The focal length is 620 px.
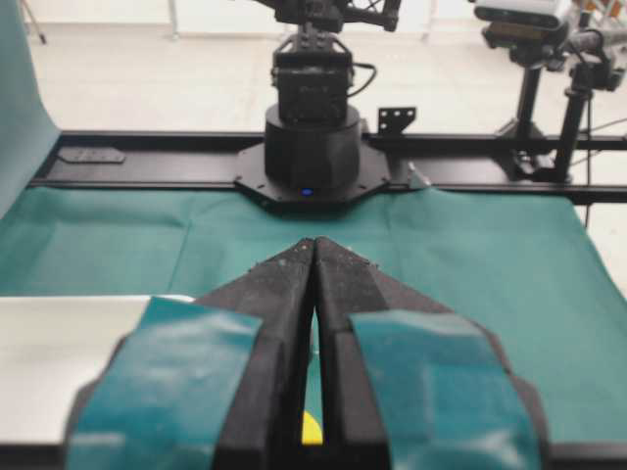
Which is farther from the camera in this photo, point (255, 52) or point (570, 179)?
point (255, 52)

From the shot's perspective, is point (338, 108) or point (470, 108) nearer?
point (338, 108)

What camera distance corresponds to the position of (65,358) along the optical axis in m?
0.54

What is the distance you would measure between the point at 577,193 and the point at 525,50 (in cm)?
29.6

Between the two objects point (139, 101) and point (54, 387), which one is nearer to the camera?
point (54, 387)

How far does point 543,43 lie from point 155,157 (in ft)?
1.86

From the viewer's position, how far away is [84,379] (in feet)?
1.72

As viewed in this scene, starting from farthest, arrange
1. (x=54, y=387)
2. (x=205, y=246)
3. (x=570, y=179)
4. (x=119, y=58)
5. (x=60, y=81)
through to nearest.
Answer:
(x=119, y=58), (x=60, y=81), (x=570, y=179), (x=205, y=246), (x=54, y=387)

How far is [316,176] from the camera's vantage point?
78.5 centimetres

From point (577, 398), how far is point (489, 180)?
410 mm

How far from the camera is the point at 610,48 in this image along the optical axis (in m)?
0.81

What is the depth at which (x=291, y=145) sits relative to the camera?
2.531 ft

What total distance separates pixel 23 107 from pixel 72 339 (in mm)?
413

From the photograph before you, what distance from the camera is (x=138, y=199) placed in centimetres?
80.0

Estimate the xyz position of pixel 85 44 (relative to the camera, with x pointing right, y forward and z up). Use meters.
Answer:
(-1.455, 4.154, 1.246)

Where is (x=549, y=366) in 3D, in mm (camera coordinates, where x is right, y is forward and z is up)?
(217, 550, -120)

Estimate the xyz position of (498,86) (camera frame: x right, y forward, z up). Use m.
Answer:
(1.068, 3.414, 0.791)

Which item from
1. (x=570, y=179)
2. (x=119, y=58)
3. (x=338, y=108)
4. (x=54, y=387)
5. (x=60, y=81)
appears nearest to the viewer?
(x=54, y=387)

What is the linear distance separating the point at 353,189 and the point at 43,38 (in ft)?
13.14

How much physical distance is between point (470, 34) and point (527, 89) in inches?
146.93

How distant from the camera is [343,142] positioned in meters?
0.78

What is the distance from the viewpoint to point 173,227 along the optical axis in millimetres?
748

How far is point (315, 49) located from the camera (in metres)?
0.78
